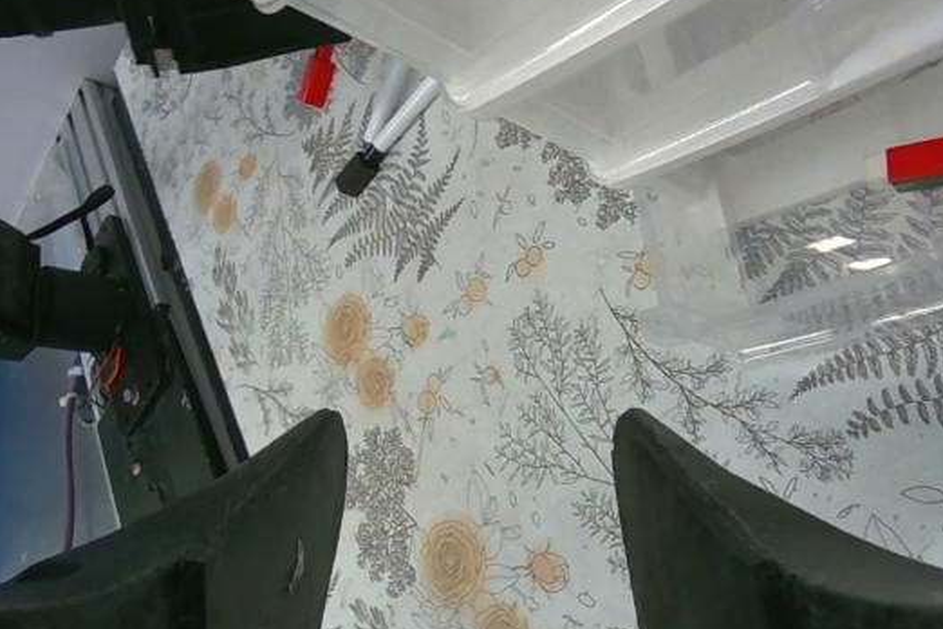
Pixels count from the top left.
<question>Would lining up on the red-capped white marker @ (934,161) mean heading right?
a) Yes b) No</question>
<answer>a</answer>
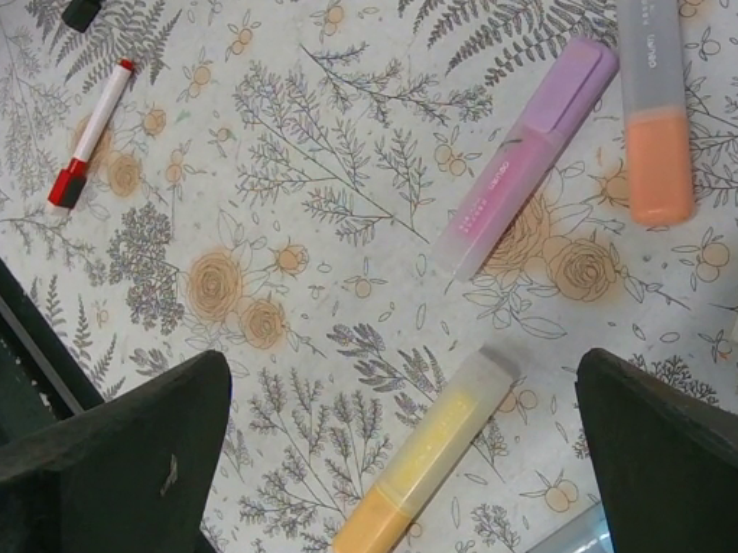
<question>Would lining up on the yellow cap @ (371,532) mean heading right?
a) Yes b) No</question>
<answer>b</answer>
